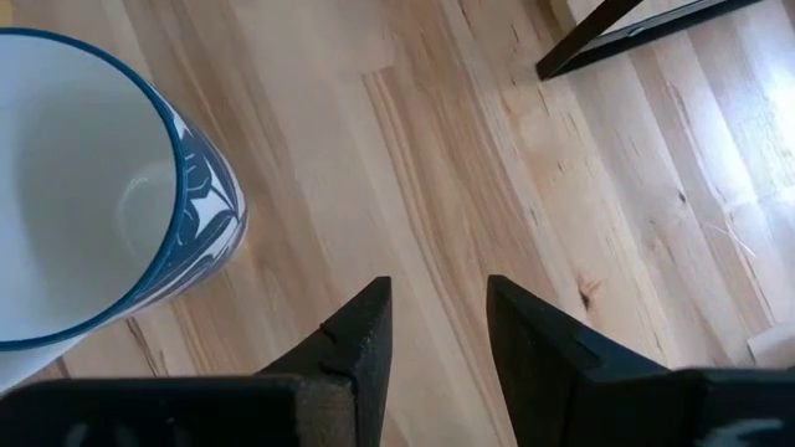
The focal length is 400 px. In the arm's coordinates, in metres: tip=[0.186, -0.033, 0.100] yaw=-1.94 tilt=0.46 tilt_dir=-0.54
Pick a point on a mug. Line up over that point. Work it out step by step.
Mug: pixel (122, 206)
Where the gripper would land: (406, 276)
Gap right in the picture ≈ -0.147 m
Gap up in the picture ≈ 0.035 m
Picture right, in the arm's axes = (cos(yaw), sin(yaw)) = (cos(-1.94), sin(-1.94)) = (-0.361, -0.933)
Picture up, in the arm's axes = (-sin(yaw), cos(yaw)) = (0.933, -0.361)
Move = gap right × picture right + gap up × picture up = -0.147 × (-0.361, -0.933) + 0.035 × (0.933, -0.361) = (0.086, 0.125) m
Goal = tip + move = (0.186, -0.033) + (0.086, 0.125) = (0.272, 0.092) m
Distance to move = √(0.086² + 0.125²) = 0.152 m
Lined up before moving (within 0.02 m)? 0.152 ≥ 0.02, so no
